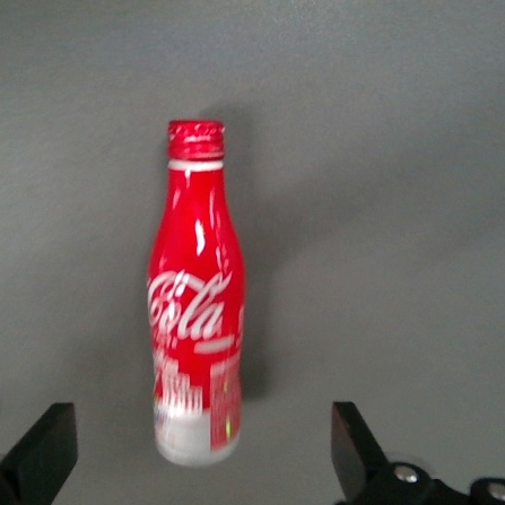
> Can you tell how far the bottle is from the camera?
0.201 m
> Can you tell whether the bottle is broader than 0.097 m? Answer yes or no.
no
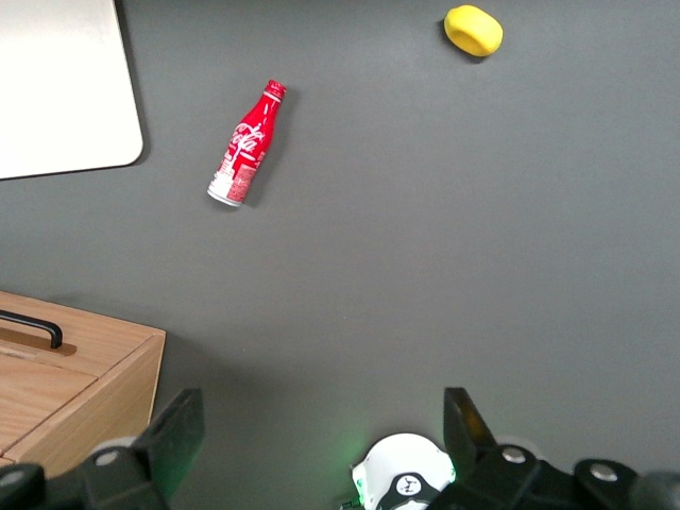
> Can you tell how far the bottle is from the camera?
0.583 m
